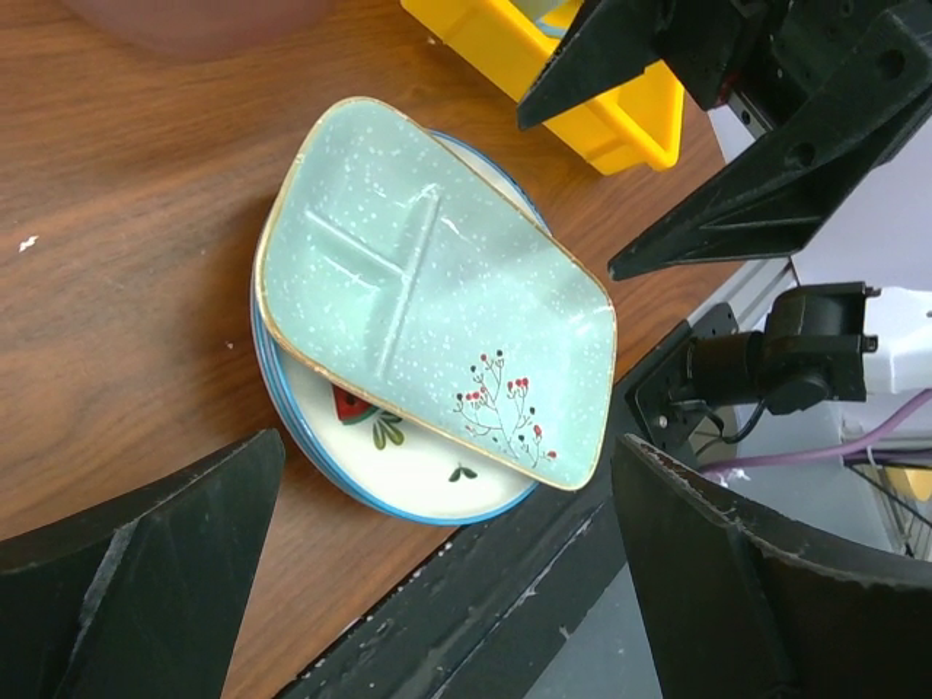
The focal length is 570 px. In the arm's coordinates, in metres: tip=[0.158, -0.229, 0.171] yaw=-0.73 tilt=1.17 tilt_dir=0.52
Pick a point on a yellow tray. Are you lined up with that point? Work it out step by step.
Yellow tray: at (626, 127)
Where the gripper would land if lowered straight down: (253, 463)
Error right in the image ≈ 0.224 m
Error up in the image ≈ 0.243 m
Image right, in the arm's axes = (cos(yaw), sin(yaw)) = (cos(-0.73), sin(-0.73)) = (0.745, -0.667)
Image up, in the arm's axes = (-sin(yaw), cos(yaw)) = (0.667, 0.745)
Move = error right × image right + error up × image up = 0.224 × (0.745, -0.667) + 0.243 × (0.667, 0.745) = (0.329, 0.032) m
New position = tip + move = (0.158, -0.229) + (0.329, 0.032) = (0.487, -0.197) m
Distance to move = √(0.329² + 0.032²) = 0.331 m
Lined up (within 0.02 m)? 0.331 ≥ 0.02, so no
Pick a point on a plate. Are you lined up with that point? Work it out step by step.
Plate: at (405, 280)
Where the gripper would land if lowered straight down: (253, 463)
Error right in the image ≈ 0.045 m
Error up in the image ≈ 0.085 m
Image right, in the arm's axes = (cos(yaw), sin(yaw)) = (cos(-0.73), sin(-0.73)) = (0.745, -0.667)
Image up, in the arm's axes = (-sin(yaw), cos(yaw)) = (0.667, 0.745)
Move = error right × image right + error up × image up = 0.045 × (0.745, -0.667) + 0.085 × (0.667, 0.745) = (0.090, 0.033) m
New position = tip + move = (0.158, -0.229) + (0.090, 0.033) = (0.248, -0.196) m
Distance to move = √(0.090² + 0.033²) = 0.096 m
Lined up (within 0.02 m)? 0.096 ≥ 0.02, so no
